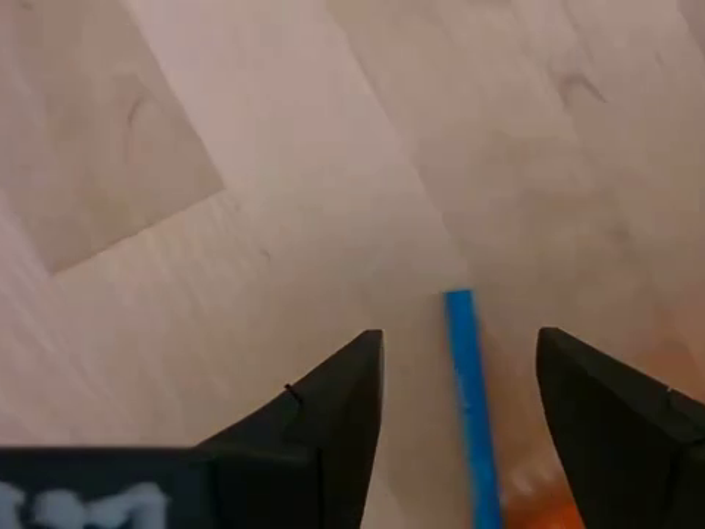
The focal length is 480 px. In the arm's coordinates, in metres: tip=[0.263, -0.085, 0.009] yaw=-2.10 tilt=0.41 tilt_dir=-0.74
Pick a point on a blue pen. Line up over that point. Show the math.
Blue pen: at (466, 412)
Going straight down, the gripper lands at: (444, 336)
Error right in the image: about 0.006 m
Error up in the image: about -0.021 m
Image right, in the arm's axes = (cos(yaw), sin(yaw)) = (cos(-2.10), sin(-2.10)) = (-0.505, -0.863)
Image up, in the arm's axes = (-sin(yaw), cos(yaw)) = (0.863, -0.505)
Move = error right * image right + error up * image up = 0.006 * (-0.505, -0.863) + (-0.021) * (0.863, -0.505) = (-0.021, 0.005) m
Target = tip + move = (0.263, -0.085) + (-0.021, 0.005) = (0.242, -0.080) m
Length of the move = sqrt((-0.021)^2 + 0.005^2) = 0.022 m
Lined up to begin with (within 0.02 m)? 0.022 >= 0.02, so no
